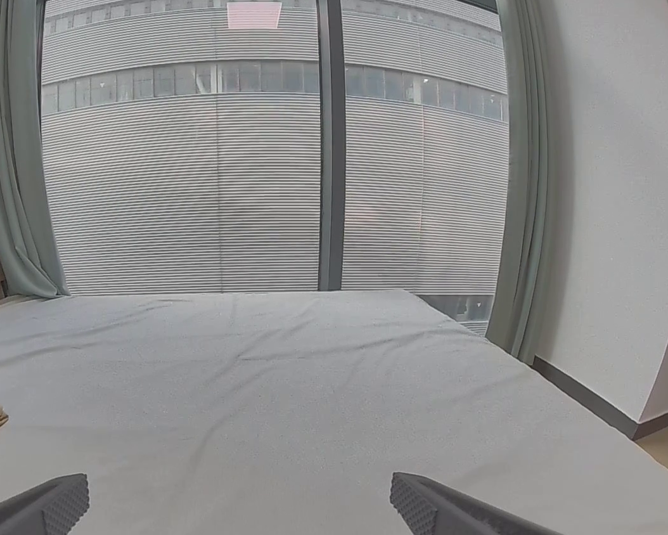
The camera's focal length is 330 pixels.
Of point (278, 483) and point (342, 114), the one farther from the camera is point (342, 114).
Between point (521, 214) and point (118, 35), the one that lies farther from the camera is point (521, 214).
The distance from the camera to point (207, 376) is 26.1 inches.
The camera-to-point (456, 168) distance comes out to 65.0 inches.
